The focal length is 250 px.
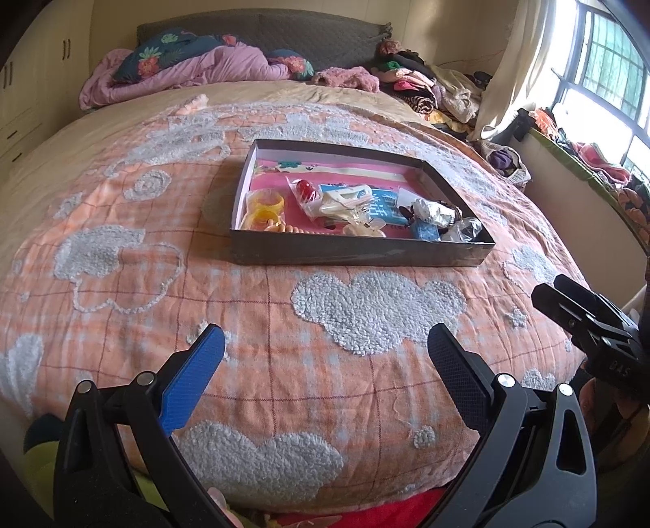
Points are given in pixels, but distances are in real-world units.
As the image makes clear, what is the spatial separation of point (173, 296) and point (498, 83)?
2135 mm

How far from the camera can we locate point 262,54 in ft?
3.619

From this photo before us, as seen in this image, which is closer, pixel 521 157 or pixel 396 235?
pixel 396 235

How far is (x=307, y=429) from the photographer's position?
0.476 feet

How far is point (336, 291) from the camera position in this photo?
0.735 ft

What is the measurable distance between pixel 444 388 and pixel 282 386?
13.2 centimetres

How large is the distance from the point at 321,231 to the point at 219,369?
17.2 cm

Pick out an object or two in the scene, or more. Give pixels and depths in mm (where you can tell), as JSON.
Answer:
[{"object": "blue card", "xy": [378, 207]}, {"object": "window", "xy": [609, 81]}, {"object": "purple quilt", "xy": [182, 68], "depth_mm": 914}, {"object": "shallow dark box", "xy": [357, 254], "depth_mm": 233}]

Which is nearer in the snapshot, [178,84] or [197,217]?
[197,217]

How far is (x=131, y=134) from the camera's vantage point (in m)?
0.430

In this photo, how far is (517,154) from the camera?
4.020ft

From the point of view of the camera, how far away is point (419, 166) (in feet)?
1.350

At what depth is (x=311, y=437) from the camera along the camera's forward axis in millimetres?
142

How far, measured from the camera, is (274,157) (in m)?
0.370

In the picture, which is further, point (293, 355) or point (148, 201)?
point (148, 201)

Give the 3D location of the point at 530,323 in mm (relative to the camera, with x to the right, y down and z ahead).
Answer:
(257, 79, 227)

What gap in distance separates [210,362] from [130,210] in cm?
28.5

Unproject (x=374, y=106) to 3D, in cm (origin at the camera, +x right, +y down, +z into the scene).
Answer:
(22.7, -69.5, 96.8)
